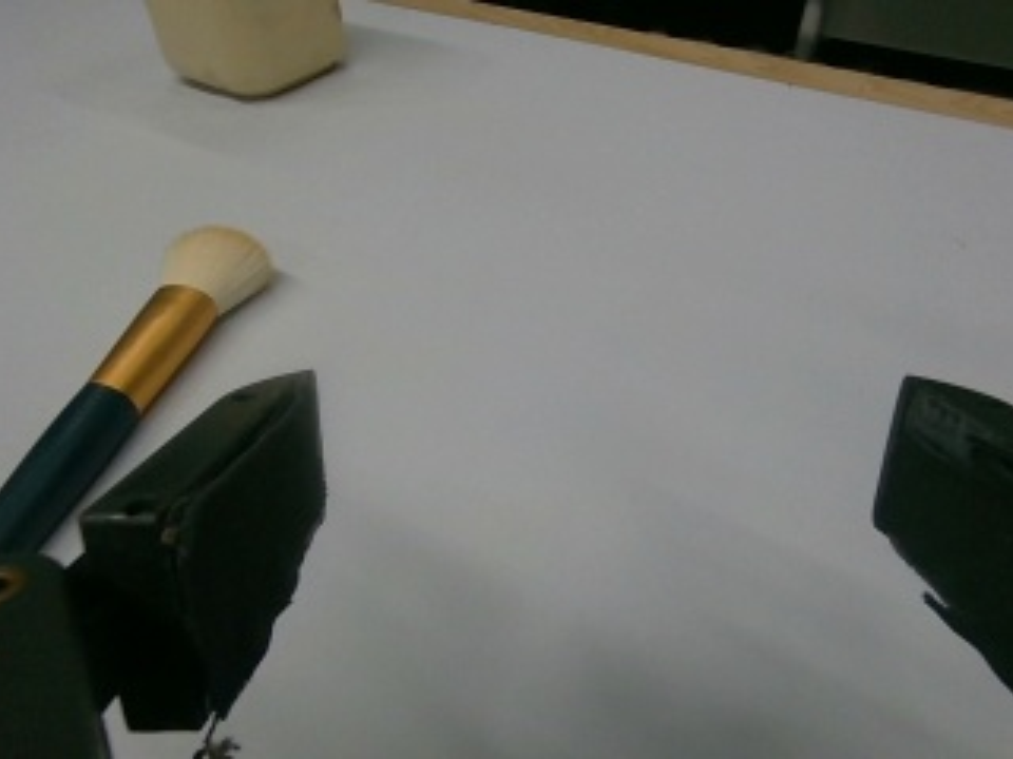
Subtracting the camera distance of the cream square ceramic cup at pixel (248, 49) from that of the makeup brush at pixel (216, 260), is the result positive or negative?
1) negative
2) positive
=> 1
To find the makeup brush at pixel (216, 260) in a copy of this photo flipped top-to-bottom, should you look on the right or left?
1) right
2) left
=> 2
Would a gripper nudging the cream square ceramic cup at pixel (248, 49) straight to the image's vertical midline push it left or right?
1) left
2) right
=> 2
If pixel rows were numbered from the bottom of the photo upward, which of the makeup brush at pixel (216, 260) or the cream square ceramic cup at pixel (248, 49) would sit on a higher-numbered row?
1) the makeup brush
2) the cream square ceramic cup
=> 2
